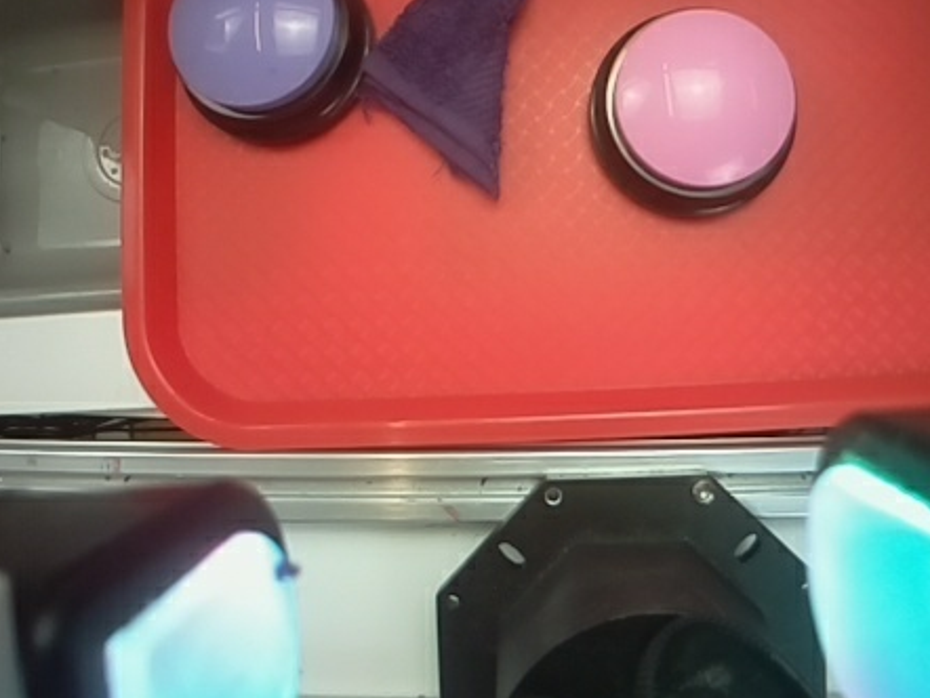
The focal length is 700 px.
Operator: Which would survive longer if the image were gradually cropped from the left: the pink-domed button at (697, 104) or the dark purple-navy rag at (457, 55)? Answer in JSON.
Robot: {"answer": "the pink-domed button"}
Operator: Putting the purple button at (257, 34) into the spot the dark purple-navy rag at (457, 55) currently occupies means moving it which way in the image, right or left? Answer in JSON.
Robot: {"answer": "right"}
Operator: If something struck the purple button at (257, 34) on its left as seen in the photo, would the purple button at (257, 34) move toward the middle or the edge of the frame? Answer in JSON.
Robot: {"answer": "the middle"}
